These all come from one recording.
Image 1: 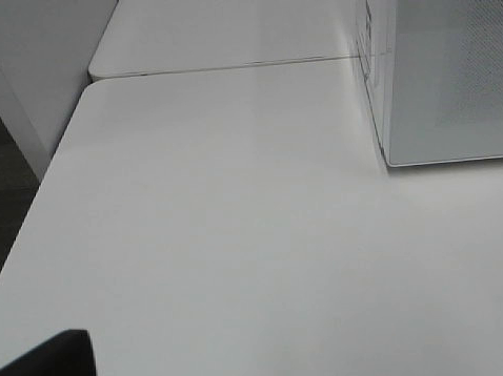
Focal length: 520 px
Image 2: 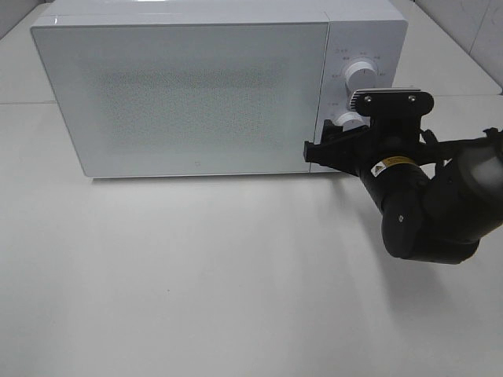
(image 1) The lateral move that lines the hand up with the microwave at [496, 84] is 171 millimeters to the right.
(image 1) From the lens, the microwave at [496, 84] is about 453 millimeters away.
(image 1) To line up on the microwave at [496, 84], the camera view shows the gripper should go up.
